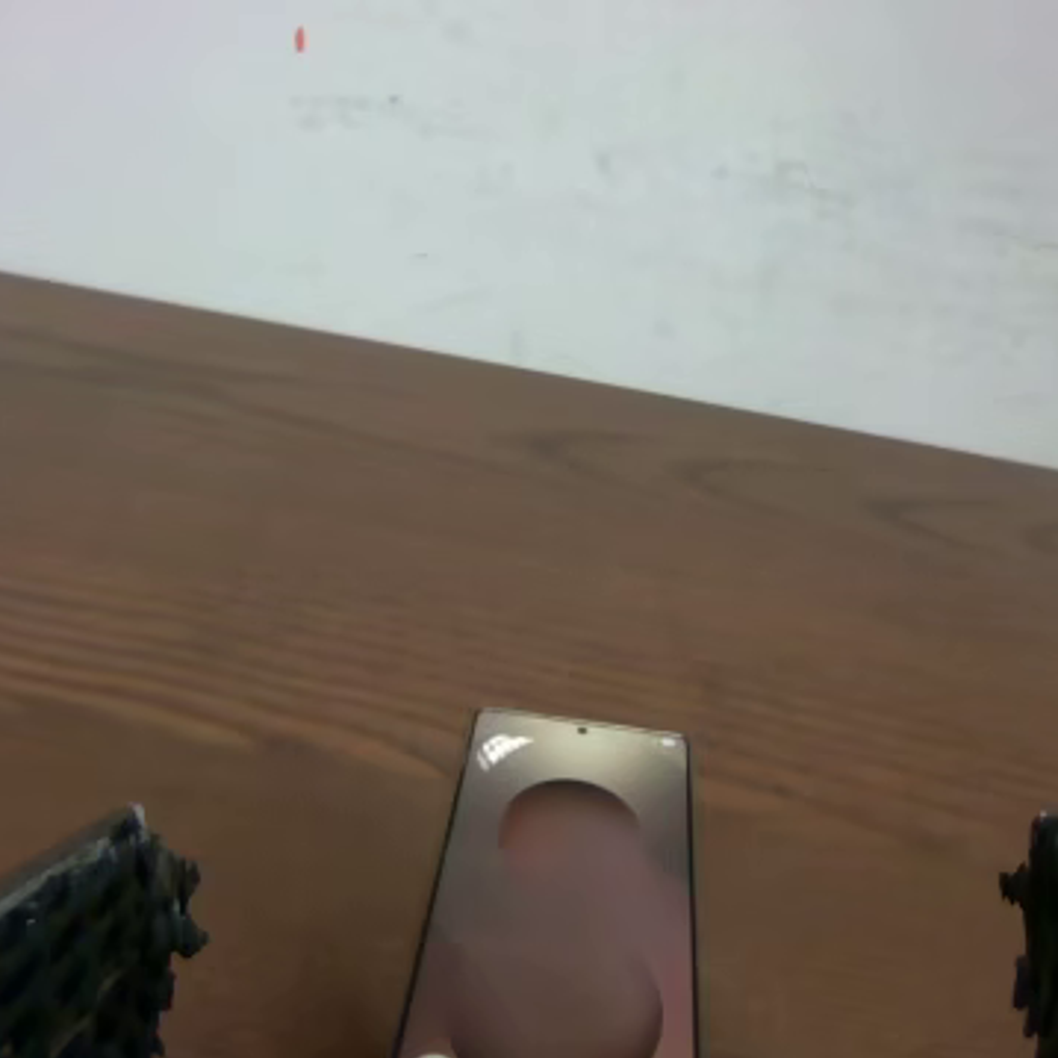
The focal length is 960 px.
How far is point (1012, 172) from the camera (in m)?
0.54
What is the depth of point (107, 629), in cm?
34.5
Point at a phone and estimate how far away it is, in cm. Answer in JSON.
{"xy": [552, 971], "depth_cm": 26.7}
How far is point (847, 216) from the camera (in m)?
0.55
